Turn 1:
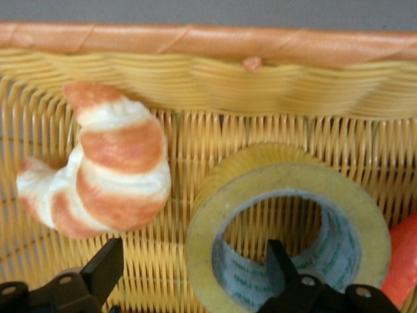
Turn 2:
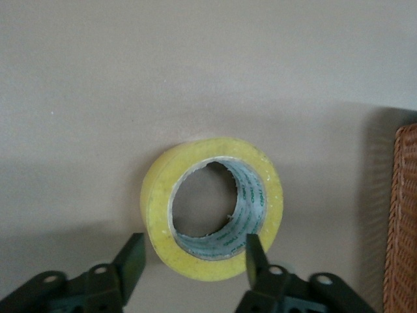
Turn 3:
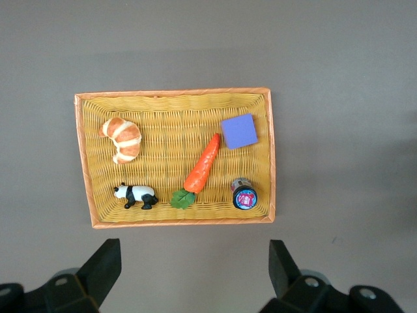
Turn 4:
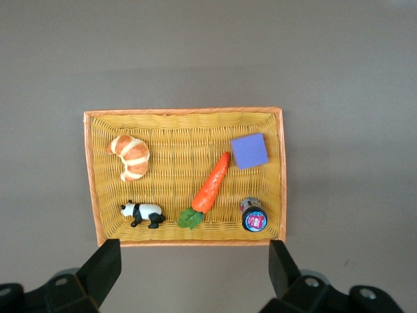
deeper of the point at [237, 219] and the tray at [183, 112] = The point at [237, 219].
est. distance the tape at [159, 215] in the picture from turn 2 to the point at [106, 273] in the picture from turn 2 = 6 cm.
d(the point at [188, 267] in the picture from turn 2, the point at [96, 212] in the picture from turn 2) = 9 cm.
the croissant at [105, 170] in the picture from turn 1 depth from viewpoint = 13 cm.
